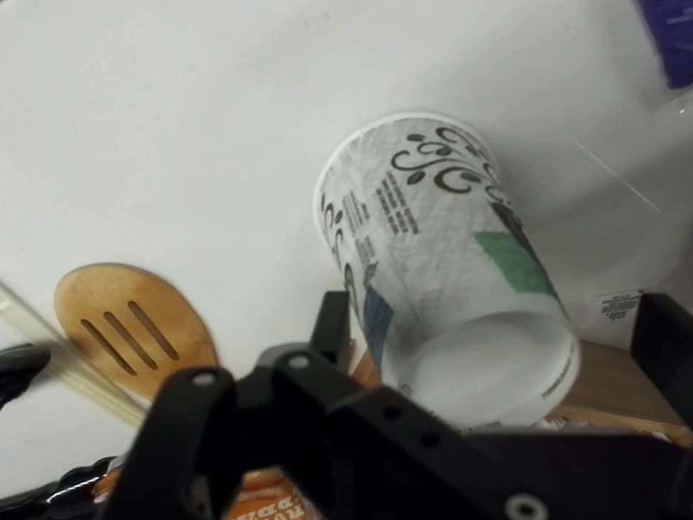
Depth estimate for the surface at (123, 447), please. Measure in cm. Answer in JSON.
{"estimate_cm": 31.7}
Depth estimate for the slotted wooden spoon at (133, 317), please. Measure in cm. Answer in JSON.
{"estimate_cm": 26.2}
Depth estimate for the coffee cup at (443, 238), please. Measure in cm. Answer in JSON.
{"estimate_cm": 16.9}
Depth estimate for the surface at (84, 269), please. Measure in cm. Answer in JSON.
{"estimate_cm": 24.7}
